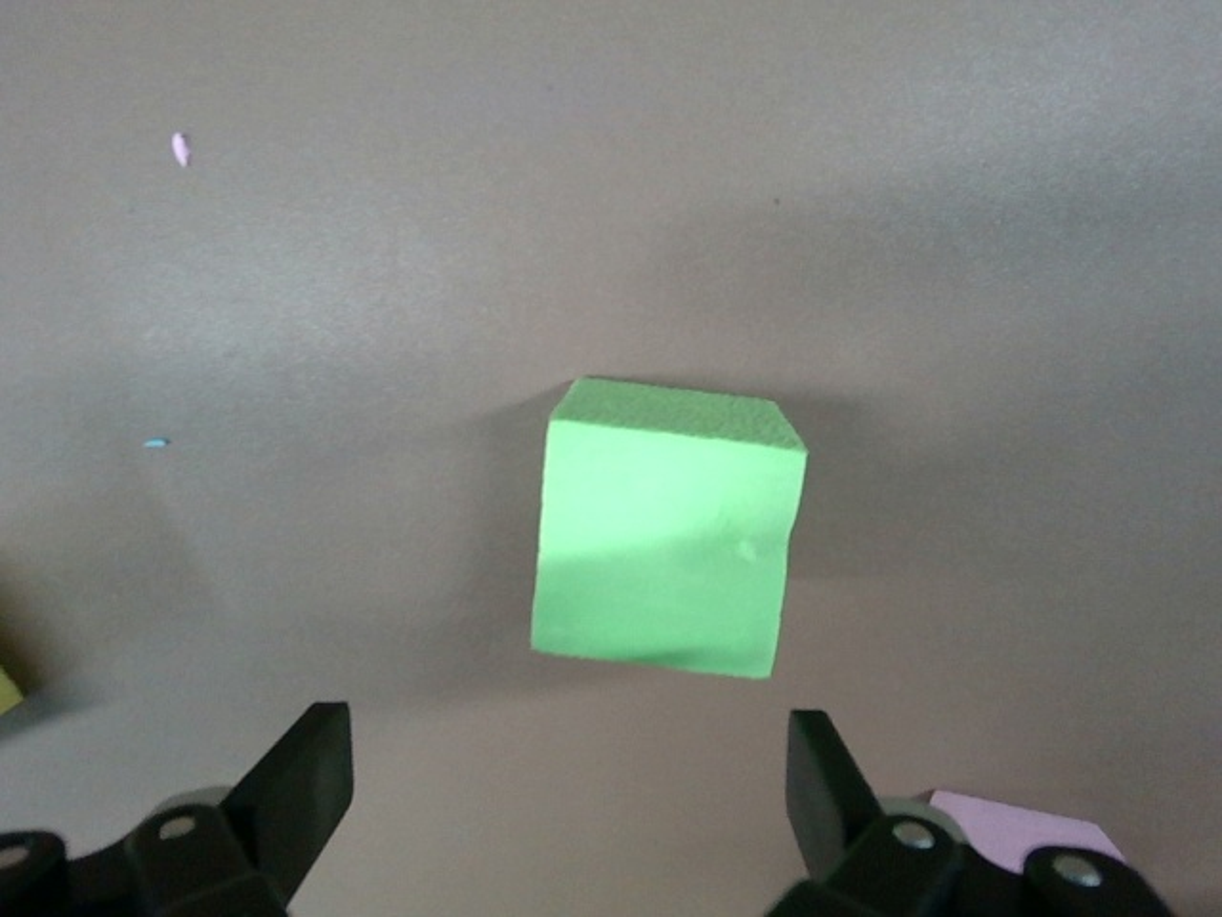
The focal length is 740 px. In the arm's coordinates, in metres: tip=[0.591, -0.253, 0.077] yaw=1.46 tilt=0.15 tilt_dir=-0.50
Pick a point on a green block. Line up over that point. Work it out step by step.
Green block: pixel (673, 486)
Where the gripper would land: (599, 598)
Gap right in the picture ≈ 0.023 m
Gap up in the picture ≈ 0.054 m
Picture right, in the arm's axes = (cos(yaw), sin(yaw)) = (cos(1.46), sin(1.46)) = (0.111, 0.994)
Picture up, in the arm's axes = (-sin(yaw), cos(yaw)) = (-0.994, 0.111)
Move = gap right · picture right + gap up · picture up = 0.023 · (0.111, 0.994) + 0.054 · (-0.994, 0.111) = (-0.051, 0.029) m
New position = tip + move = (0.591, -0.253) + (-0.051, 0.029) = (0.540, -0.224) m
Length of the move = √((-0.051)² + 0.029²) = 0.059 m
Lined up before the move (within 0.02 m)? 0.059 ≥ 0.02, so no
